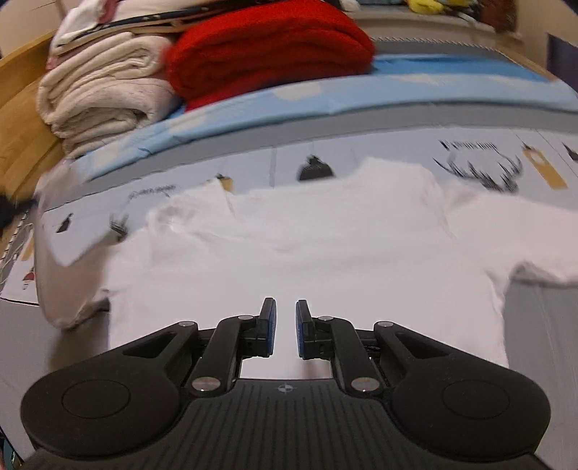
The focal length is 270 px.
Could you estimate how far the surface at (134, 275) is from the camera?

14.2in

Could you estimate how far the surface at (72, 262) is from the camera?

16.5in

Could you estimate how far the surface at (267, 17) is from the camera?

19.4in

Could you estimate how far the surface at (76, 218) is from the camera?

20.3in

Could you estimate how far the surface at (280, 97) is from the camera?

22.9in

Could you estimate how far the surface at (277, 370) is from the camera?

9.1in

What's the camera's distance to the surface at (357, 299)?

10.7in

